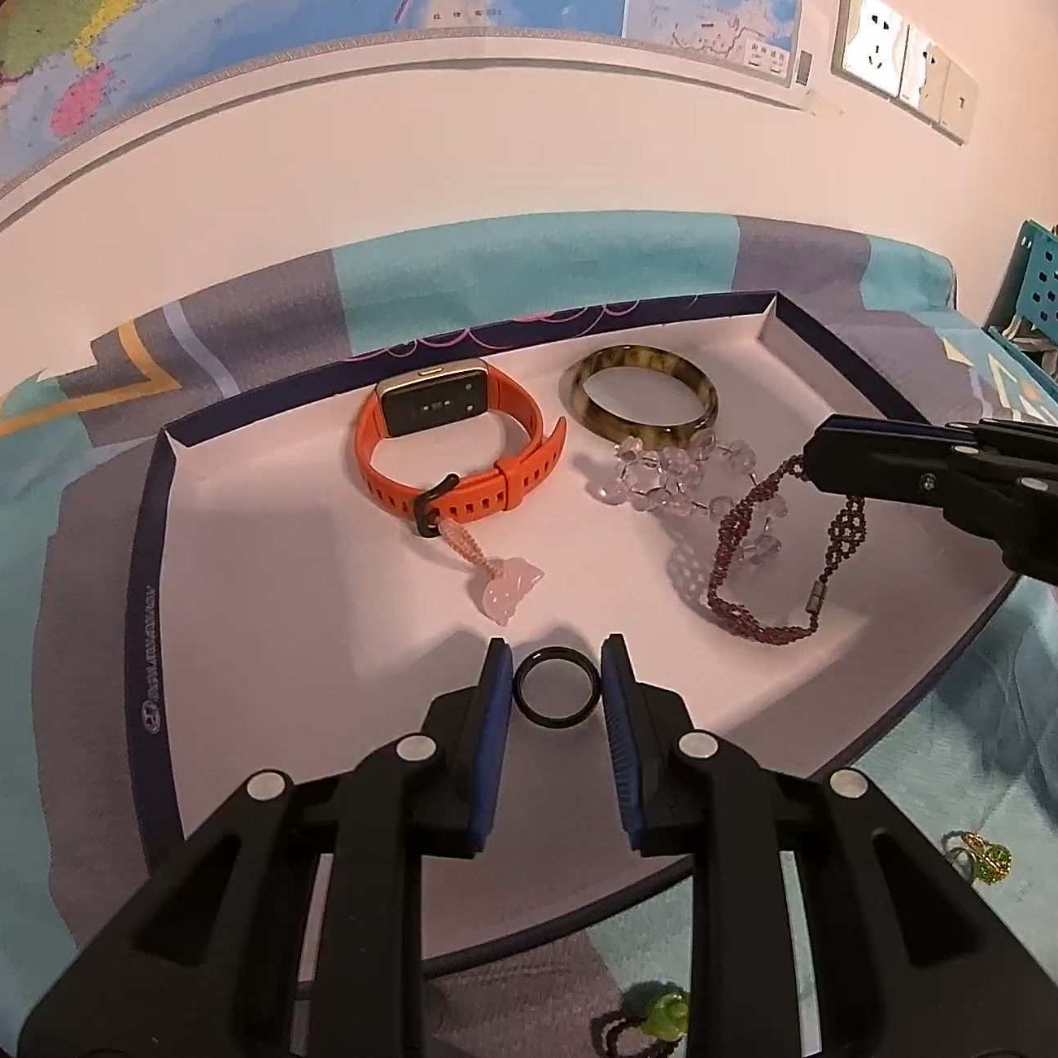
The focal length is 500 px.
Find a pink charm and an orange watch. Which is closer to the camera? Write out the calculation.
Pink charm: at (514, 578), depth: about 14.7 cm
Orange watch: at (415, 402), depth: about 17.4 cm
Depths: 14.7 < 17.4
Answer: pink charm
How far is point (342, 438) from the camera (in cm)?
18.0
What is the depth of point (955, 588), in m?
0.156
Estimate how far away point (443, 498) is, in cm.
14.7
